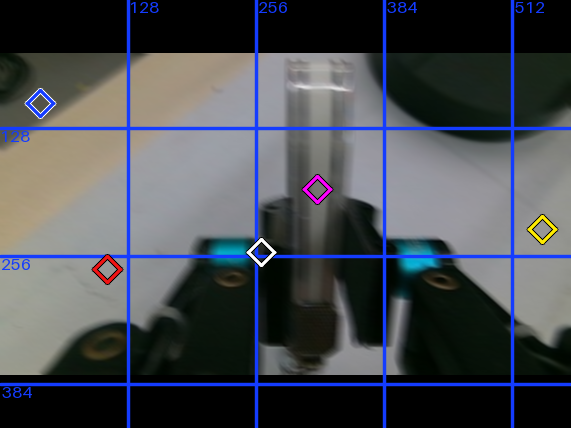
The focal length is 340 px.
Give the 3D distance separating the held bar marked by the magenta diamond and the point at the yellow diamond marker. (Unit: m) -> They're about 0.180 m apart.
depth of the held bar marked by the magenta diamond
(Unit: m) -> Depth: 0.091 m.
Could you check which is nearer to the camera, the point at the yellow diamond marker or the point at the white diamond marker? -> The point at the white diamond marker is the nearer one.
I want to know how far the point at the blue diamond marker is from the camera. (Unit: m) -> Close to 0.992 m.
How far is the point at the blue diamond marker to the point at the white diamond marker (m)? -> Just about 1.219 m.
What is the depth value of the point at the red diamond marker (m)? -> Roughly 0.186 m from the viewpoint.
